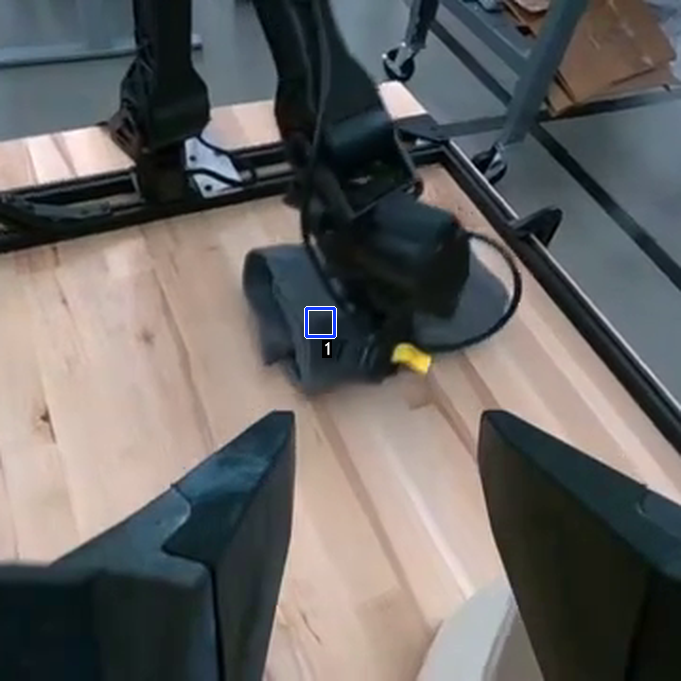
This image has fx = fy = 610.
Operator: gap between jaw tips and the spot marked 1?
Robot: My estimate: 0.422 m.
